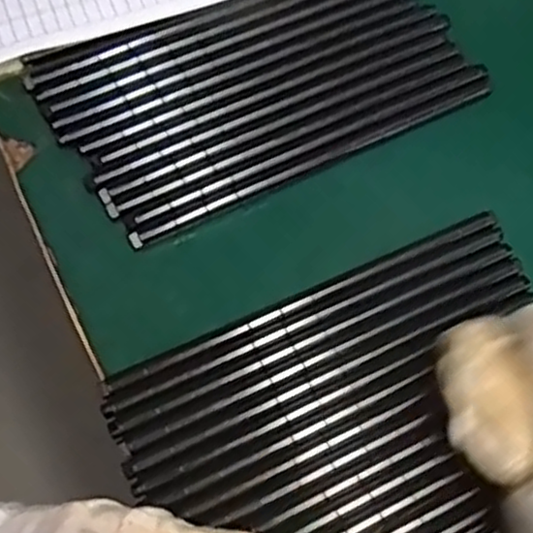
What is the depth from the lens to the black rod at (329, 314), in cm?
29.4
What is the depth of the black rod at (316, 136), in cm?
31.9
